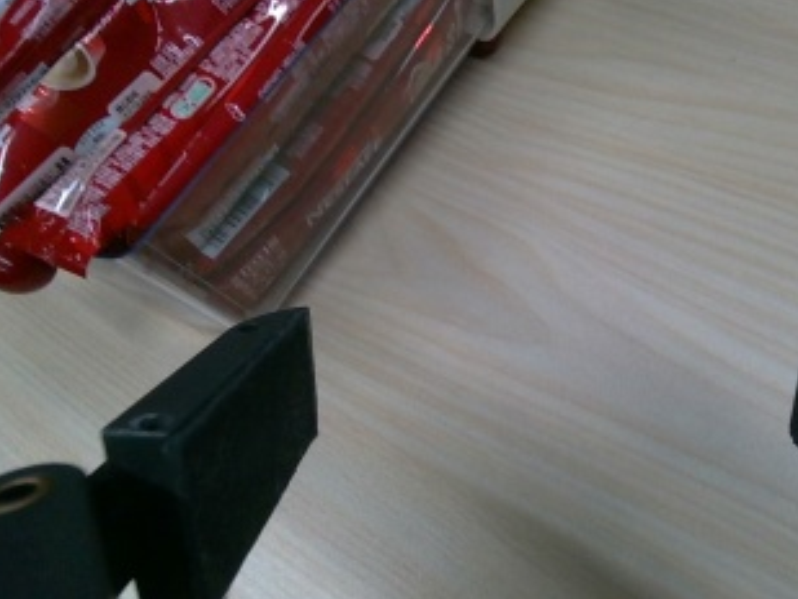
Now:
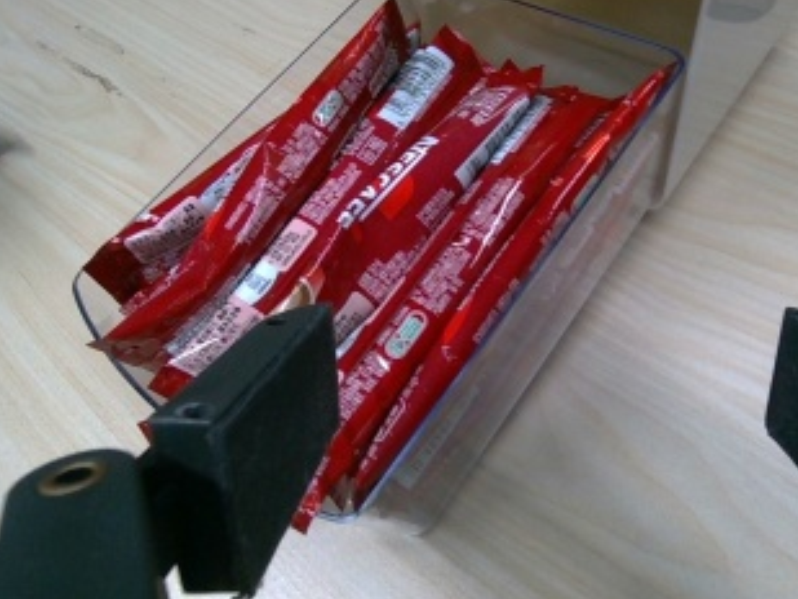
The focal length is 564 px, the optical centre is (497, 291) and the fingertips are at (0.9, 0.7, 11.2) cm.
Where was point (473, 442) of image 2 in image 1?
[301, 245]
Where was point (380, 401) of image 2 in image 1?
[165, 155]
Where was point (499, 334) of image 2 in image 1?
[291, 96]
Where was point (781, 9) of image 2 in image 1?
out of view
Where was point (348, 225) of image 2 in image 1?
[133, 2]
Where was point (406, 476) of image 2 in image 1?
[207, 244]
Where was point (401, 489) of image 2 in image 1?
[204, 258]
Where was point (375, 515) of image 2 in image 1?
[177, 282]
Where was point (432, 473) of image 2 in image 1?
[247, 258]
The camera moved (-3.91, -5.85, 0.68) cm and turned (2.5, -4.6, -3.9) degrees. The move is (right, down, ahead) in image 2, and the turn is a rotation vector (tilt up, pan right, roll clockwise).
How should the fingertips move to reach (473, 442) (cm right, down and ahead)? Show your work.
Same point in image 1: (301, 245)
Lens distortion: small
Without the rotation = (301, 245) rotated by (-2.5, 4.6, 3.9) degrees = (354, 259)
Parallax in y = 259 - 442 = -183 px
Pixels from centre = 259 - 291 = -32 px
Depth = (focal length * move down - pixels from centre * move ahead) / parallax = (564 * (-5.85) - (-32) * 0.68) / (-183) = (-3299.4 - (-21.76)) / (-183) = -3277.64 / (-183) = 17.9 cm
Right of the camera = (x - centre x) * depth / focal length = (473 - 497) * 17.9 / 564 = -0.8 cm
Down from the camera = (y - centre y) * depth / focal length = (442 - 291) * 17.9 / 564 = 4.8 cm
Offset = (right, down, depth) - fingertips = (-0.8, 4.8, 17.9) - (0.9, 0.7, 11.2) = (-1.7, 4.1, 6.7) cm
Between the fingers? no
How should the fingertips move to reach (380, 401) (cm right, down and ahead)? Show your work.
Same point in image 1: (165, 155)
Lens distortion: small
Without the rotation = (165, 155) rotated by (-2.5, 4.6, 3.9) degrees = (235, 166)
Parallax in y = 166 - 401 = -235 px
Pixels from centre = 166 - 291 = -125 px
Depth = (focal length * move down - pixels from centre * move ahead) / parallax = (564 * (-5.85) - (-125) * 0.68) / (-235) = (-3299.4 - (-85)) / (-235) = -3214.4 / (-235) = 13.7 cm
Right of the camera = (x - centre x) * depth / focal length = (380 - 497) * 13.7 / 564 = -2.8 cm
Down from the camera = (y - centre y) * depth / focal length = (401 - 291) * 13.7 / 564 = 2.7 cm
Offset = (right, down, depth) - fingertips = (-2.8, 2.7, 13.7) - (0.9, 0.7, 11.2) = (-3.7, 2.0, 2.5) cm
Between the fingers? no
